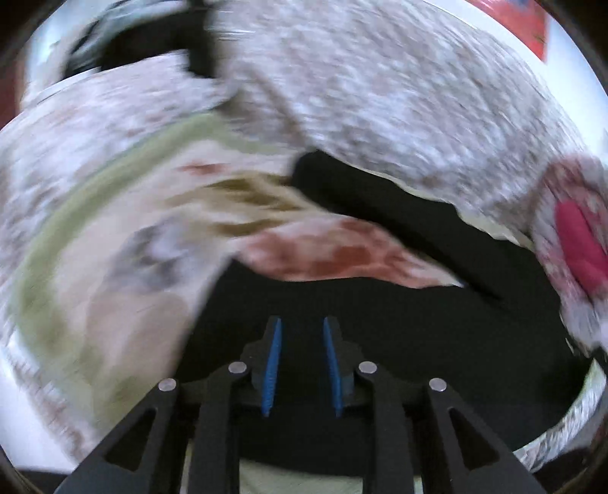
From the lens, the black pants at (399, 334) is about 184 millimeters away.
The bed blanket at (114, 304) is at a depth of 133 millimeters.
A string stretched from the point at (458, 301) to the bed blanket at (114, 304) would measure 334 millimeters.
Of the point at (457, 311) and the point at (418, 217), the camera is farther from the point at (418, 217).
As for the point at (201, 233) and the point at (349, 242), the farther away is the point at (349, 242).
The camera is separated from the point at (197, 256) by 178 millimeters.
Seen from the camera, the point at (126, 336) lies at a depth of 120 millimeters.
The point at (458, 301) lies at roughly 222 millimeters from the camera.
